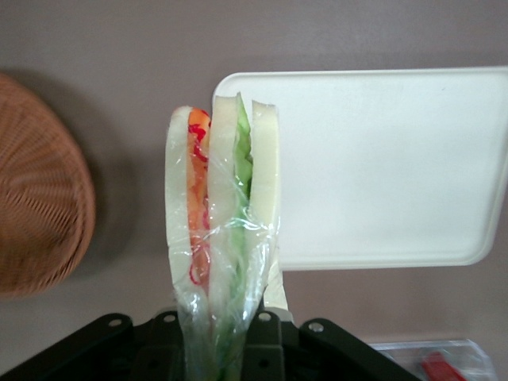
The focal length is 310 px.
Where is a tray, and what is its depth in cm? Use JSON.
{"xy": [381, 167], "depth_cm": 40.2}
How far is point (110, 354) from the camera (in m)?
0.098
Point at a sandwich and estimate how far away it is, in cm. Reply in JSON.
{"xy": [223, 230], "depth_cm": 12.1}
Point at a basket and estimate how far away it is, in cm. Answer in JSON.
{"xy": [40, 191], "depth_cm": 39.7}
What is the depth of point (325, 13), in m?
0.348
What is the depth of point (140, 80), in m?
0.370
